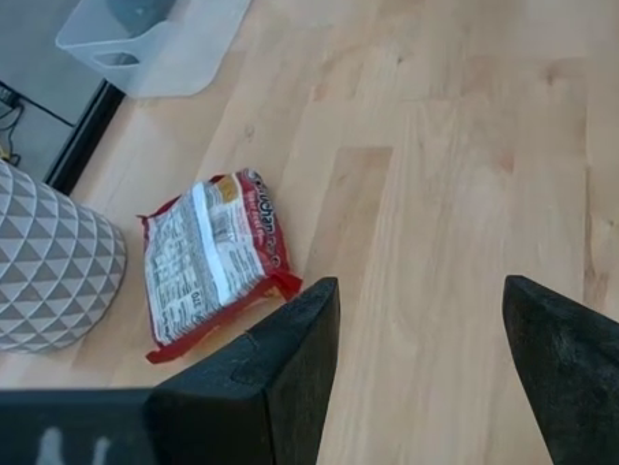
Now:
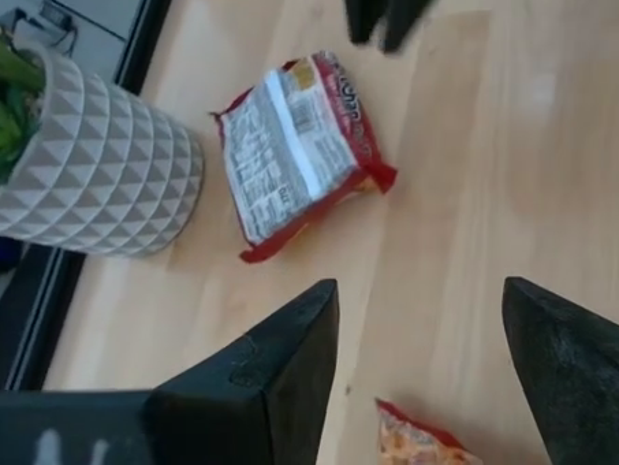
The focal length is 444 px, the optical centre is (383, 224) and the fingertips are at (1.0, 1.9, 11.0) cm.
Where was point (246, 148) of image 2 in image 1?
[167, 252]
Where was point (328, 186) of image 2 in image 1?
[236, 293]
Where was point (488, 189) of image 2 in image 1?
[379, 301]
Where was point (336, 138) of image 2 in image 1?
[249, 250]
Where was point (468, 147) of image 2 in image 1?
[365, 264]
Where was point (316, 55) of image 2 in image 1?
[240, 173]
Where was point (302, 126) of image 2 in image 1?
[220, 236]
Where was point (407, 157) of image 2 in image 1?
[312, 270]
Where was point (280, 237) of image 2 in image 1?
[189, 339]
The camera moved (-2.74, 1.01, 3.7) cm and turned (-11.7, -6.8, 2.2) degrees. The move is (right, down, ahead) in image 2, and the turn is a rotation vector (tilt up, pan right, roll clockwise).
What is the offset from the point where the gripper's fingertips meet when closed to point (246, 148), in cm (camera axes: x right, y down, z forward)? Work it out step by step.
In image 1: (167, 252)
Lens distortion: small
With the camera's turn undone = (167, 252) rotated by (11.7, 6.8, -2.2) degrees = (227, 169)
Parallax in y = 169 - 148 = 21 px
Pixels from centre = 169 - 224 = -55 px
Depth = (focal length · move down - pixels from centre · move ahead) / parallax = (444 · 1.01 - (-55) · 3.7) / 21 = (448.44 - (-203.5)) / 21 = 651.94 / 21 = 31.0 cm
Right of the camera = (x - centre x) · depth / focal length = (246 - 383) · 31.0 / 444 = -9.6 cm
Down from the camera = (y - centre y) · depth / focal length = (148 - 224) · 31.0 / 444 = -5.3 cm
Offset = (right, down, depth) - fingertips = (-9.6, -5.3, 31.0) - (1.0, 1.9, 11.0) = (-10.6, -7.2, 20.0) cm
If I closed now, would that point be between the fingertips? no
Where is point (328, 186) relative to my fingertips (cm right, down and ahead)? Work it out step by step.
In image 1: (236, 293)
Lens distortion: small
With the camera's turn undone = (236, 293) rotated by (11.7, 6.8, -2.2) degrees = (295, 205)
Parallax in x = 295 - 328 = -33 px
Pixels from centre = 295 - 383 = -88 px
Depth = (focal length · move right - pixels from centre · move ahead) / parallax = (444 · (-2.74) - (-88) · 3.7) / (-33) = (-1216.56 - (-325.6)) / (-33) = -890.96 / (-33) = 27.0 cm
Right of the camera = (x - centre x) · depth / focal length = (328 - 383) · 27.0 / 444 = -3.3 cm
Down from the camera = (y - centre y) · depth / focal length = (186 - 224) · 27.0 / 444 = -2.3 cm
Offset = (right, down, depth) - fingertips = (-3.3, -2.3, 27.0) - (1.0, 1.9, 11.0) = (-4.3, -4.2, 16.0) cm
If I closed now, would that point be between the fingertips? no
